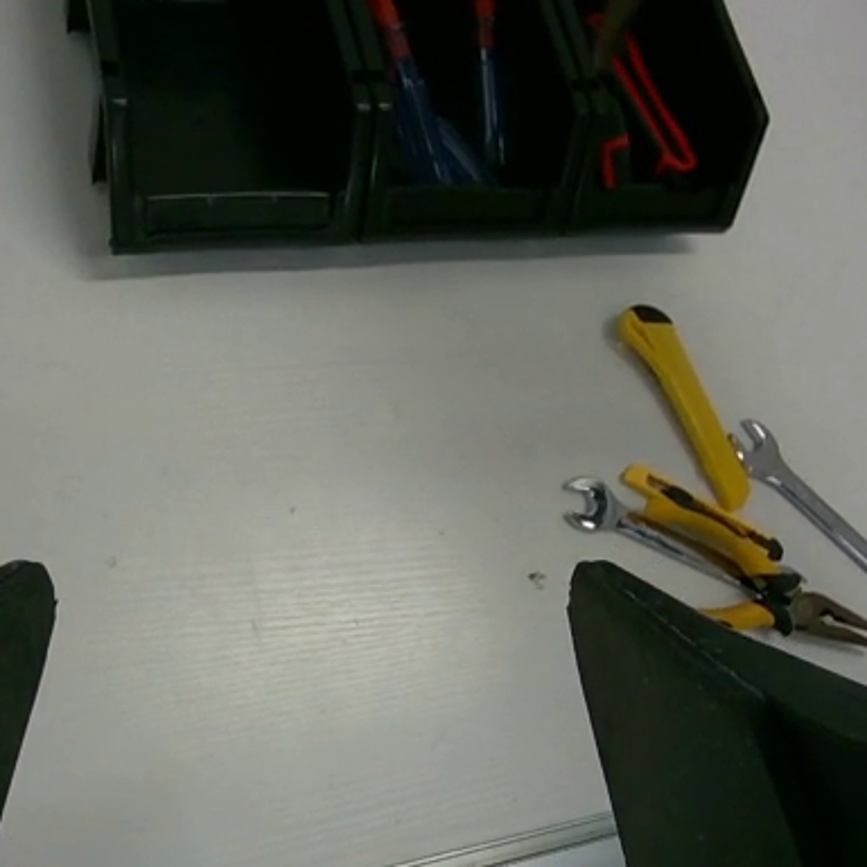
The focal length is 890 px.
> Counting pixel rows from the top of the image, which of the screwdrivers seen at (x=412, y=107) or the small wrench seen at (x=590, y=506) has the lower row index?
The screwdrivers.
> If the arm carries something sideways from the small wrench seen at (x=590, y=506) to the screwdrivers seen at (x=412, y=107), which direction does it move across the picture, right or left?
Left.
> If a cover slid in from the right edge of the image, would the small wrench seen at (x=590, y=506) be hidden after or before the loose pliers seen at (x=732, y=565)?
After.
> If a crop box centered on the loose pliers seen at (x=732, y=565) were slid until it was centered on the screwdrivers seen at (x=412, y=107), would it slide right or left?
Left.
